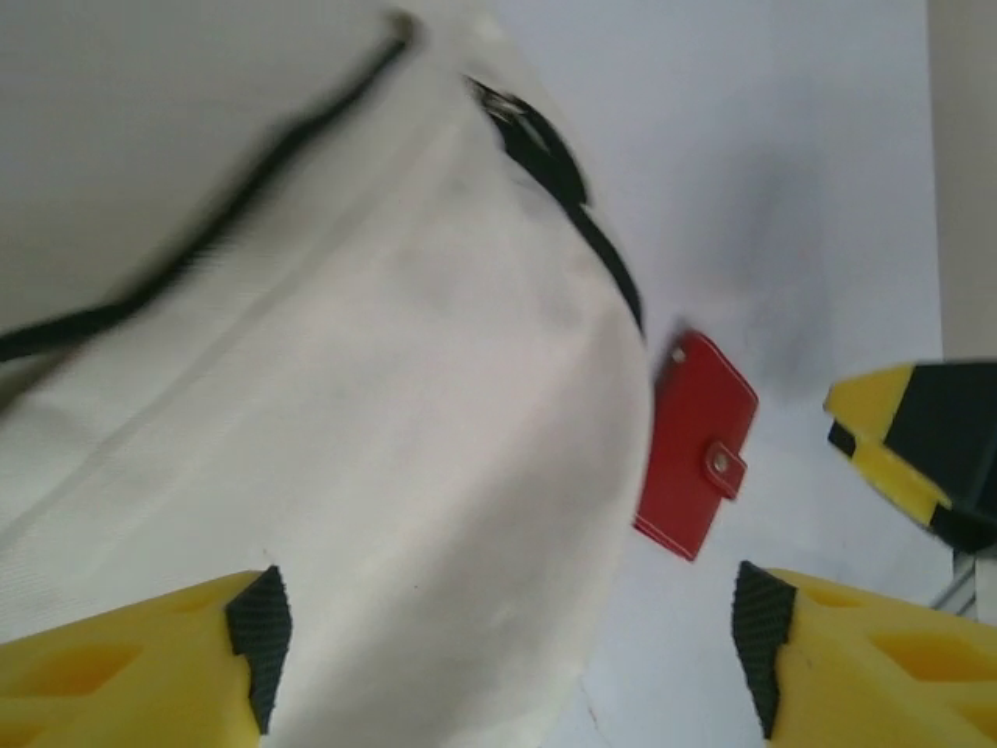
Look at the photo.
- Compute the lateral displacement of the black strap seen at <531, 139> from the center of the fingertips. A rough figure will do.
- 0.01 meters right
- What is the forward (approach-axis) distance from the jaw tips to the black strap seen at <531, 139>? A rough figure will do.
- about 0.16 meters
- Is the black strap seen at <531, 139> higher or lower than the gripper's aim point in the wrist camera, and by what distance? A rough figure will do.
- 0.05 meters up
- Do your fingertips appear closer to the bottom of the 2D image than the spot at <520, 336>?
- yes
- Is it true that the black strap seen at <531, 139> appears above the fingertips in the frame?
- yes
